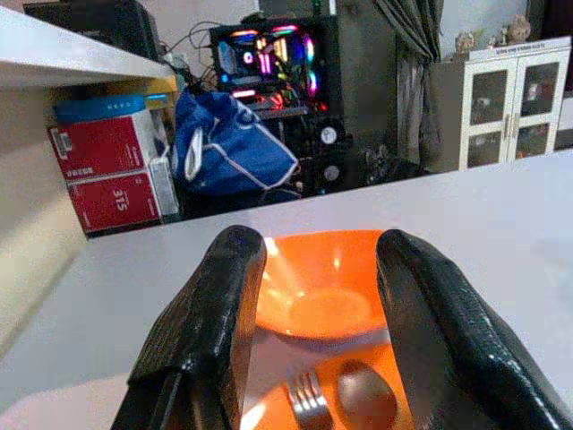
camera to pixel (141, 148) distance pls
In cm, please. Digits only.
70.2

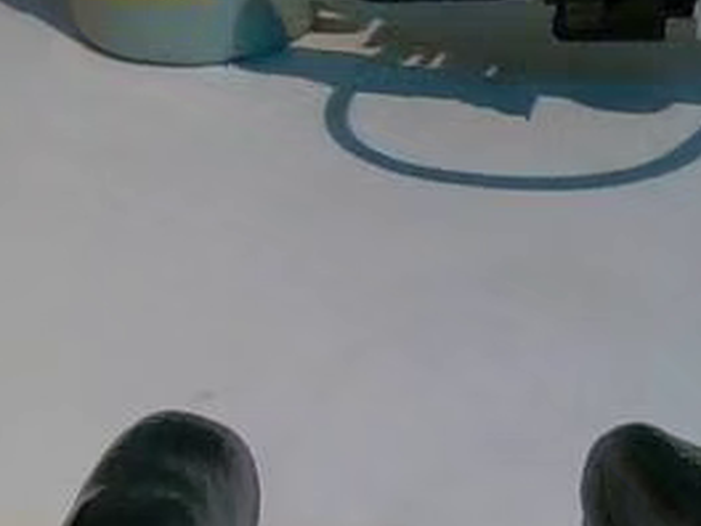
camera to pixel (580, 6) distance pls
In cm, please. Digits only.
26.6

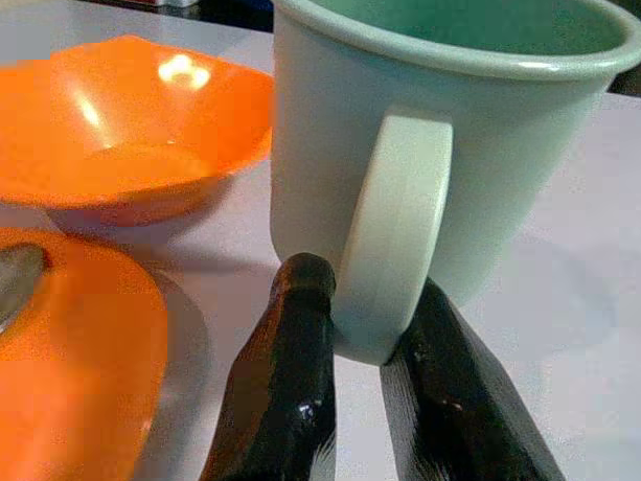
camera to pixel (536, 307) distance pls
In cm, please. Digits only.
22.0

